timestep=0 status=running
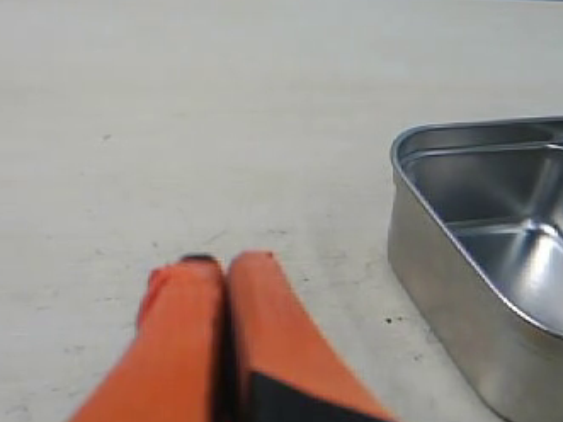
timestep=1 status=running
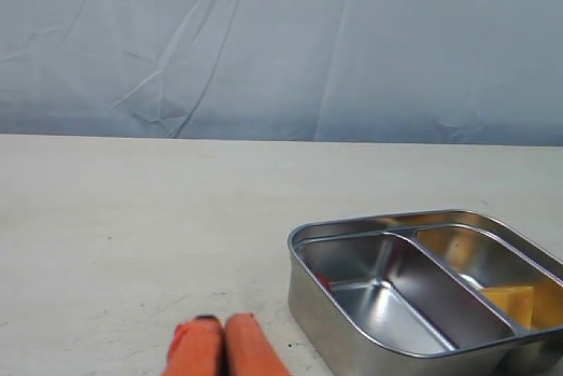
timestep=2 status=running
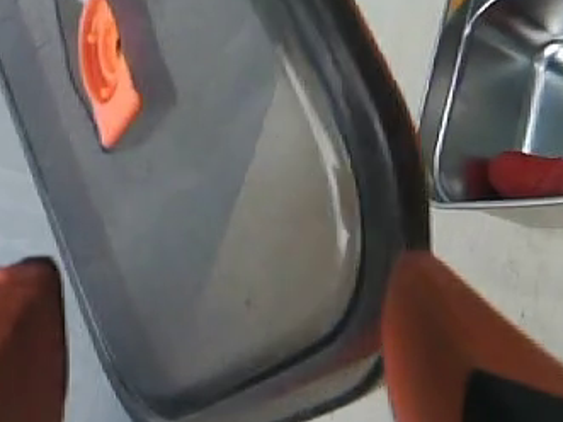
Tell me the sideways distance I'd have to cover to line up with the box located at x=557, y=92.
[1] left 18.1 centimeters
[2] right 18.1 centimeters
2
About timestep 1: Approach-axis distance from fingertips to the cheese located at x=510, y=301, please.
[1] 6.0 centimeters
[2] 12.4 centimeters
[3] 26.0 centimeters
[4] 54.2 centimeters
3
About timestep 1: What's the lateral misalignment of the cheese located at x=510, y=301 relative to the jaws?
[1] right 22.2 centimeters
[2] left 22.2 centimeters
1
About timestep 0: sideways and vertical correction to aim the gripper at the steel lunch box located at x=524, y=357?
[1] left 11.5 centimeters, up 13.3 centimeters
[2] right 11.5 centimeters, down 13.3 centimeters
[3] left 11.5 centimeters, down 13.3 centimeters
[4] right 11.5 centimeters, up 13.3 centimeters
2
